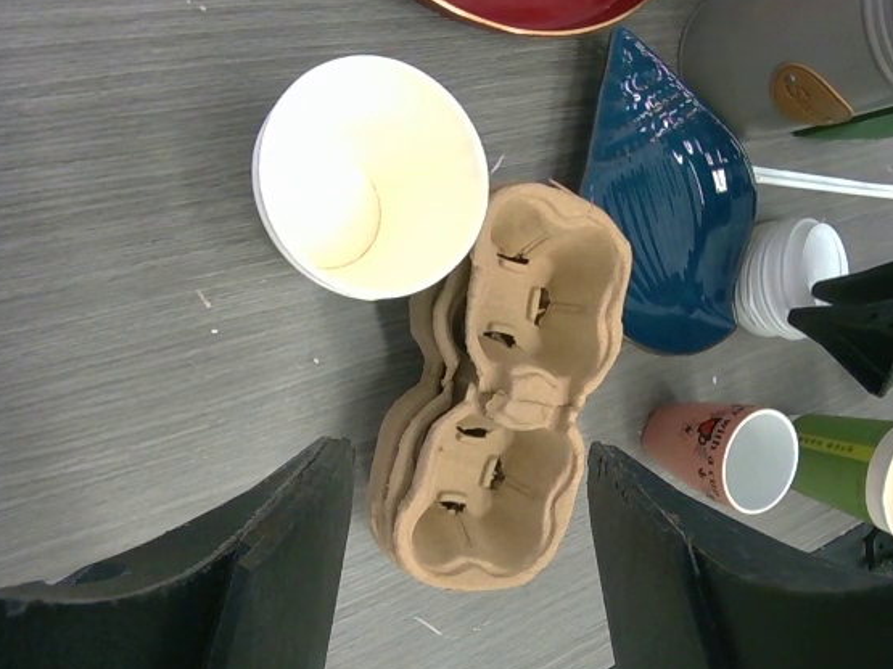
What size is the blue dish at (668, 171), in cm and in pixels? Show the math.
True span ~ 16.8 cm
Edges: (642, 344), (688, 91)
Span in pixels = sqrt((688 - 642)**2 + (344 - 91)**2) = 257 px
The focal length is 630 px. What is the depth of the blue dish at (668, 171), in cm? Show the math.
Distance from the camera = focal length * true span / span in pixels = 630 * 16.8 / 257 = 41.2 cm
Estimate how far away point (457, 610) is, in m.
0.416
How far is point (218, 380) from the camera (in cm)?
33.6
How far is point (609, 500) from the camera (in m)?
0.125
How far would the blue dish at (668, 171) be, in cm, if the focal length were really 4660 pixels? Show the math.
Distance from the camera = focal length * true span / span in pixels = 4660 * 16.8 / 257 = 304.6 cm
